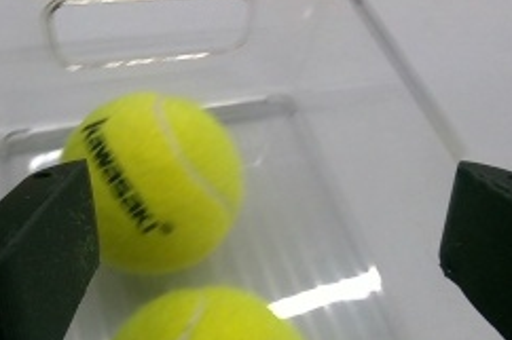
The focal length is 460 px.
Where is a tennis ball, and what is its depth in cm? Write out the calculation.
Pixel: (155, 146)
Edge pixels: (124, 95), (194, 263)
Span in pixels = sqrt((194 - 124)^2 + (263 - 95)^2) = 182 px
Actual span: about 6.5 cm
Distance from the camera = focal length * actual span / span in pixels = 460 * 6.5 / 182 = 16.4 cm
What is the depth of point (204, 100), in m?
0.246
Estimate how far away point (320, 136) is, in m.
0.246
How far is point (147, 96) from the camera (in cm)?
16.1
